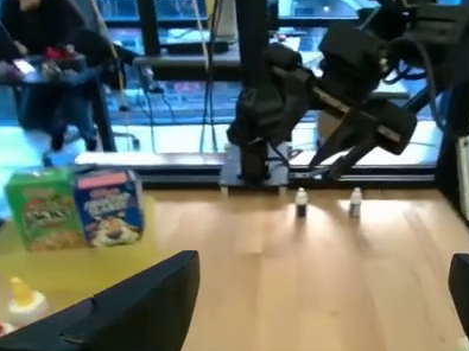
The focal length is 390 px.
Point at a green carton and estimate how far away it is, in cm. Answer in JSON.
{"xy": [39, 190], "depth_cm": 48.7}
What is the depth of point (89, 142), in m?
2.456
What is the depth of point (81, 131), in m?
2.288
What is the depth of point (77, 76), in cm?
183.1
